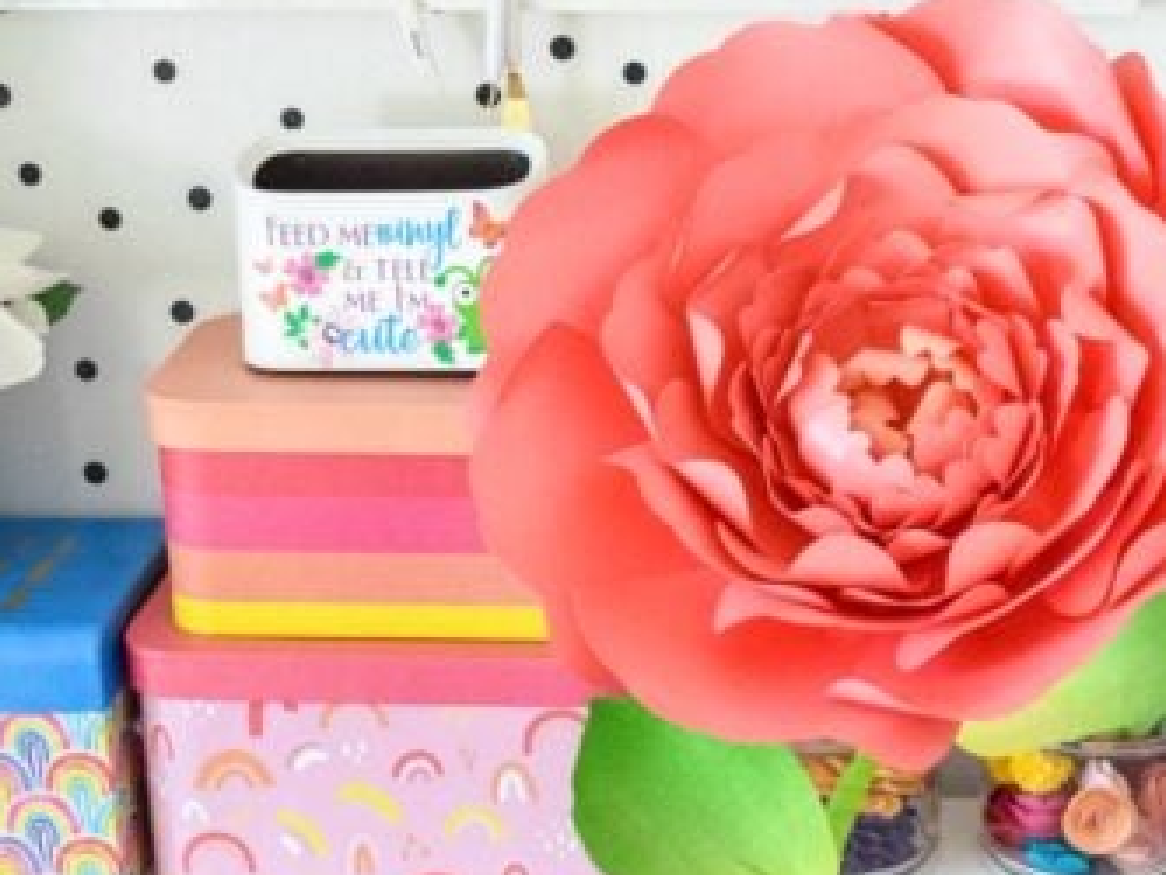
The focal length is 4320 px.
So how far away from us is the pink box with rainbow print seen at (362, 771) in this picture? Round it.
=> 234cm
